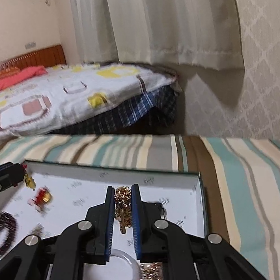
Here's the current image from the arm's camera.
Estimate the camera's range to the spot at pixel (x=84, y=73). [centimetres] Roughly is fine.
~105 cm.
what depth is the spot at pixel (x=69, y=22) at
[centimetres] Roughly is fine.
~180 cm.
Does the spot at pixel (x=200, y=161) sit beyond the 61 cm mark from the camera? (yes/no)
No.
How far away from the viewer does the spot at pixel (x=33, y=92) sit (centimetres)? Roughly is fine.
~82 cm.
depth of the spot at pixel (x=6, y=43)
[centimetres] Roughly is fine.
~167 cm.
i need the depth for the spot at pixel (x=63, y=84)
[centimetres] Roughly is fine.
~83 cm.
